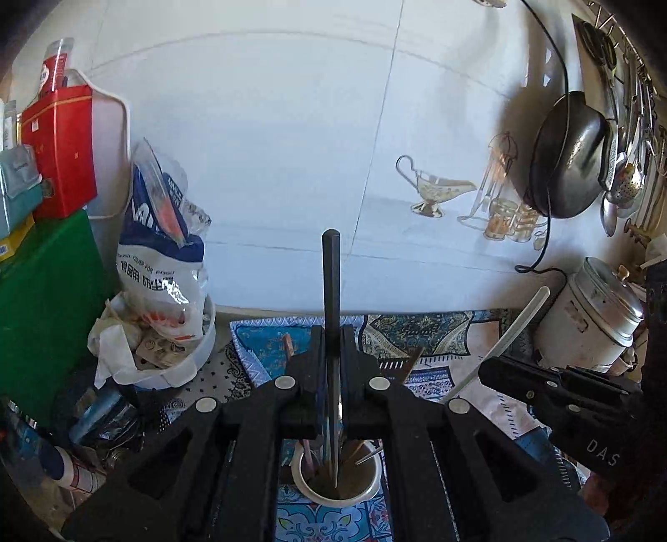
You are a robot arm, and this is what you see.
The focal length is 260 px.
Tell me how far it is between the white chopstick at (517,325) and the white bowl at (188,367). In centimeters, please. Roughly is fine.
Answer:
Approximately 33 centimeters.
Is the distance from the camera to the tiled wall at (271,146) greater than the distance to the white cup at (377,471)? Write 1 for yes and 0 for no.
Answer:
1
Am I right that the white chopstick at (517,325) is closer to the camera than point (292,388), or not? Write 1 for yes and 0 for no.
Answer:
0
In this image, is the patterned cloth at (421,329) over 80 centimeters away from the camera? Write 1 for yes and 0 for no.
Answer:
0
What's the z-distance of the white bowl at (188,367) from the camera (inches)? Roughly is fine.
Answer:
I'd say 10 inches.
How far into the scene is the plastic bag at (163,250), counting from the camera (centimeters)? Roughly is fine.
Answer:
About 22 centimeters.
